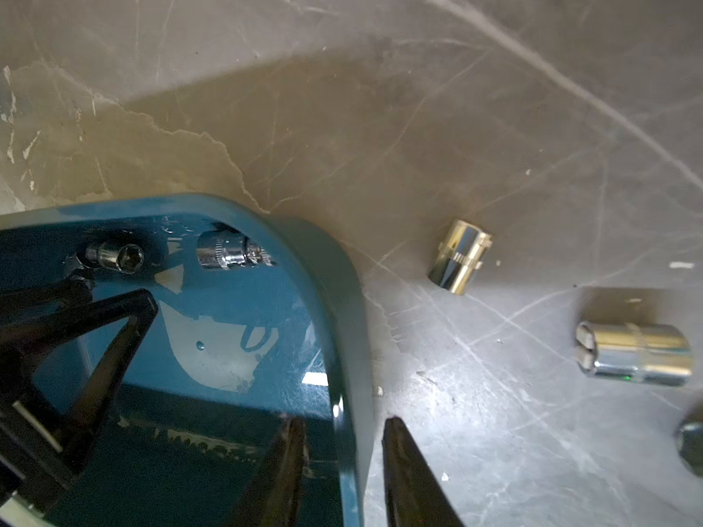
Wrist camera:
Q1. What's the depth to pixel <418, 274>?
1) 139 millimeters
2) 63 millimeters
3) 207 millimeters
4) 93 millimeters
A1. 1

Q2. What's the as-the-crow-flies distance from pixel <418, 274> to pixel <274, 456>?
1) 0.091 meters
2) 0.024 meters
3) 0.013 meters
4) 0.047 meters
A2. 1

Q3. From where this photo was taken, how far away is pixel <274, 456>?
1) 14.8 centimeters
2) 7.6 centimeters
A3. 2

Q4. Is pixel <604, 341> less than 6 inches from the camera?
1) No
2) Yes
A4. 2

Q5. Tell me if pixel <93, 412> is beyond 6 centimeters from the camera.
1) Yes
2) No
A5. 1

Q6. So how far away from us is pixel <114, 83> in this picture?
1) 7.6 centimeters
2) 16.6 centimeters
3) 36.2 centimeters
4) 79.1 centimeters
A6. 2

